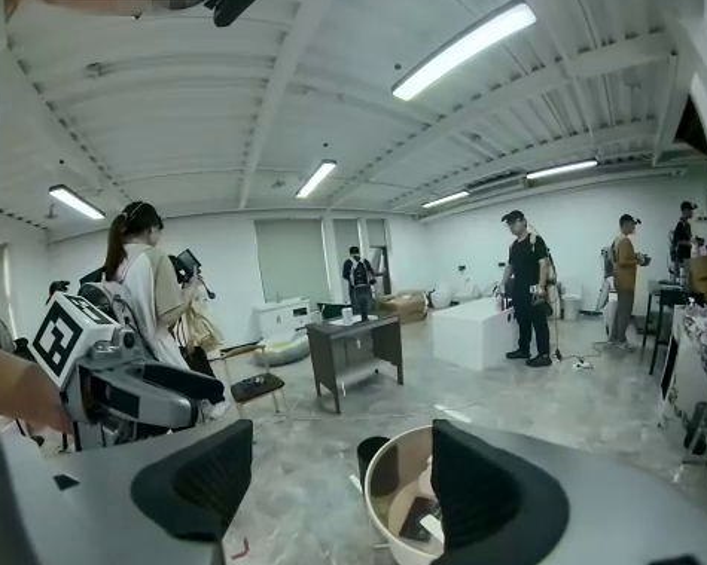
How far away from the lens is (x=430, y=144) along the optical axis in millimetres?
2713

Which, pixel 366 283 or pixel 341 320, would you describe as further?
pixel 366 283

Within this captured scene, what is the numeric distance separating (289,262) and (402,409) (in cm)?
382.8

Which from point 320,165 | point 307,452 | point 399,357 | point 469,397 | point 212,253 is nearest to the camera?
point 307,452

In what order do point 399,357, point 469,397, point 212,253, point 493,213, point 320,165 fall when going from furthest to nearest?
point 493,213 → point 212,253 → point 320,165 → point 399,357 → point 469,397

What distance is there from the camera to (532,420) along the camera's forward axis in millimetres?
1255

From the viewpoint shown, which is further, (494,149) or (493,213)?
(493,213)

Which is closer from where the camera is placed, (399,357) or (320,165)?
(399,357)

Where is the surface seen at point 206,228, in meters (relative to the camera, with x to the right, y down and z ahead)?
(-2.808, -1.113, 3.830)

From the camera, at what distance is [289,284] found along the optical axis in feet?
15.384

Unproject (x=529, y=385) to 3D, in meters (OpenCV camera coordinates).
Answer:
(1.694, 0.930, 1.703)

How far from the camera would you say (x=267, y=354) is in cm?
307.0

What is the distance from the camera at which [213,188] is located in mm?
3290

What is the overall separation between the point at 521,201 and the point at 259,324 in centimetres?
602.0

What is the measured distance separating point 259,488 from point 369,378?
64.41 inches

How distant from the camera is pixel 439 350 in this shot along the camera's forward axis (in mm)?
2706

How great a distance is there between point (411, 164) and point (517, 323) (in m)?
3.010

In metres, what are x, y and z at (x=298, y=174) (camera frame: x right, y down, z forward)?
(-0.898, -1.826, 3.578)

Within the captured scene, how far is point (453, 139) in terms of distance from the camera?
2.890 m

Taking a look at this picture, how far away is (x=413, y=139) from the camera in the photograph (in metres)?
2.844

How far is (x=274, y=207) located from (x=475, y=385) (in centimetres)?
453.0

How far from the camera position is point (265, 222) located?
4.533m

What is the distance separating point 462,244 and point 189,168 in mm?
6034
